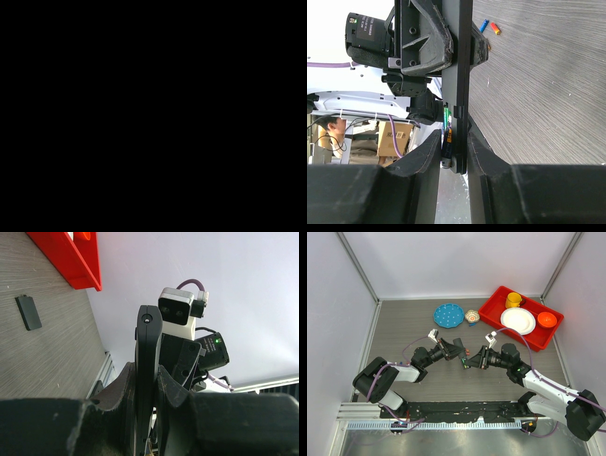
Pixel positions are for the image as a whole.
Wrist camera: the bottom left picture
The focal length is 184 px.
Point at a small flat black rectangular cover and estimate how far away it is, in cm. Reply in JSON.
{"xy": [28, 312], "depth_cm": 31.0}
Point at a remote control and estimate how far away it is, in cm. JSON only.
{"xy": [148, 339], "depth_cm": 9.3}
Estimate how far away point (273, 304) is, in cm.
73.0
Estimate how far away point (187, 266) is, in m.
0.67
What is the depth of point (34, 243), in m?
0.37
